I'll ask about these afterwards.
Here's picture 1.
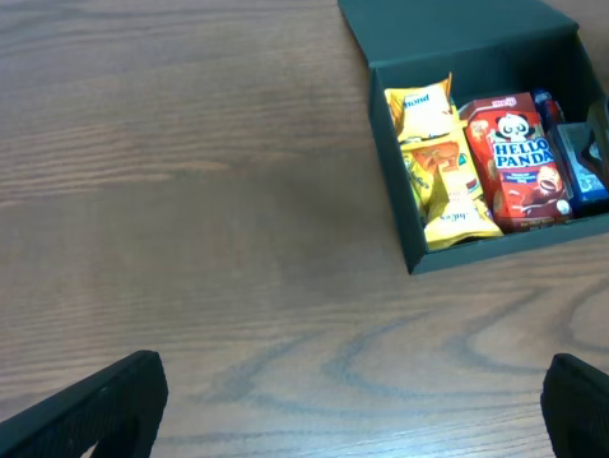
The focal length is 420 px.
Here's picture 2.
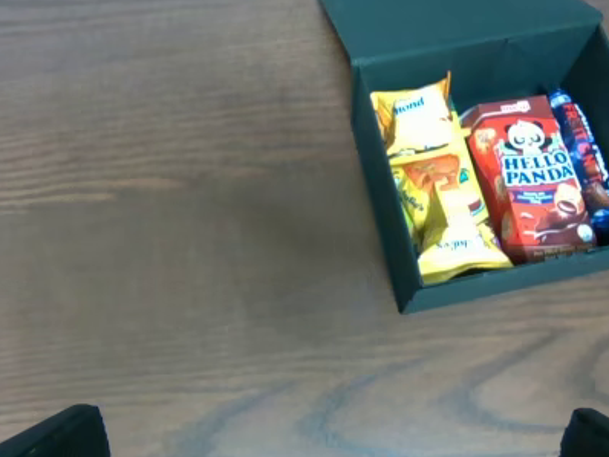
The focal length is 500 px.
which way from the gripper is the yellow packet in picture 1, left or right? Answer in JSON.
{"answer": "right"}
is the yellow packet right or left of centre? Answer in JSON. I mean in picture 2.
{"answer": "right"}
